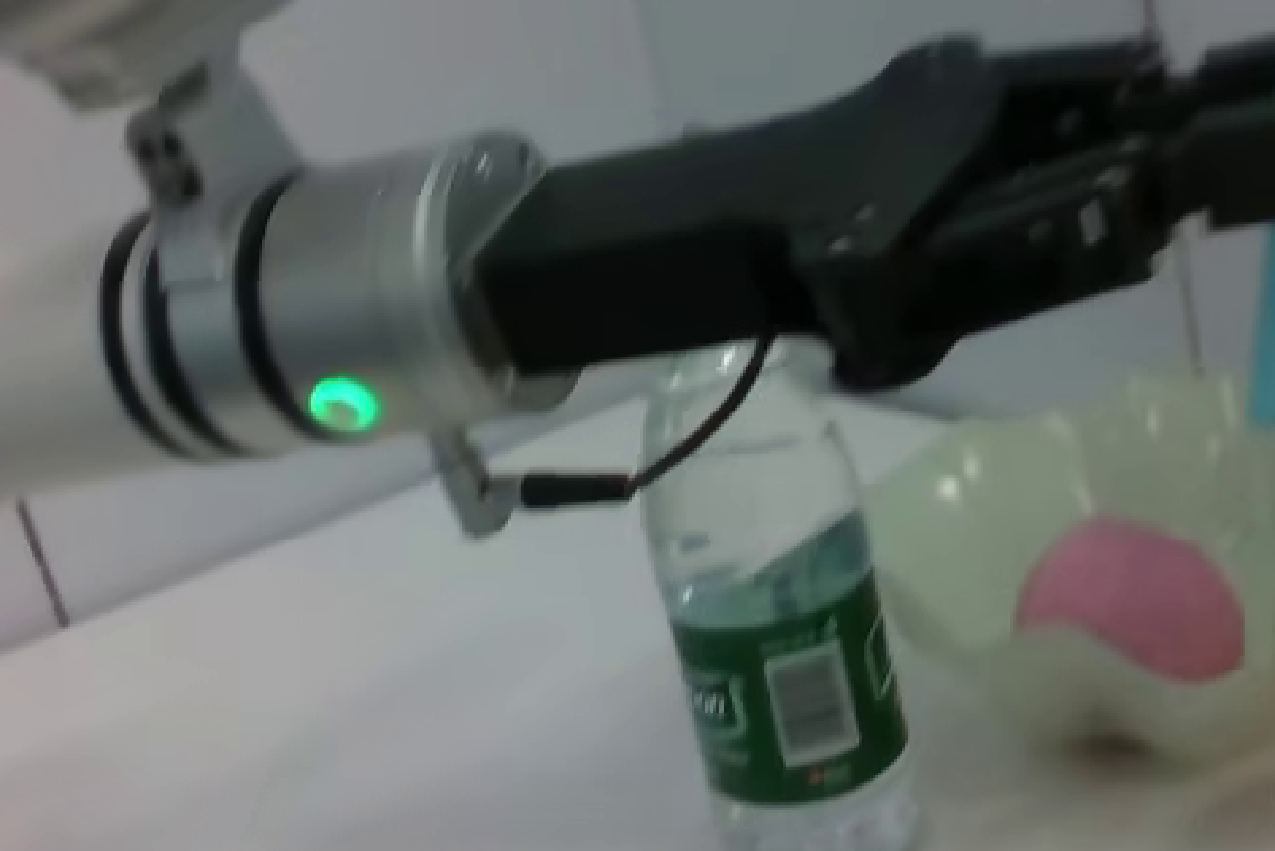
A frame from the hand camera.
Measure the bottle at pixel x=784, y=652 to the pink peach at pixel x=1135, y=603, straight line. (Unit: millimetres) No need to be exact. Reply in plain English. Looks like 105 millimetres.
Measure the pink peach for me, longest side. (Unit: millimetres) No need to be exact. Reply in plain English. close to 60 millimetres
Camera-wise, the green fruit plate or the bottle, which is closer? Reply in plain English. The closer one is the bottle.
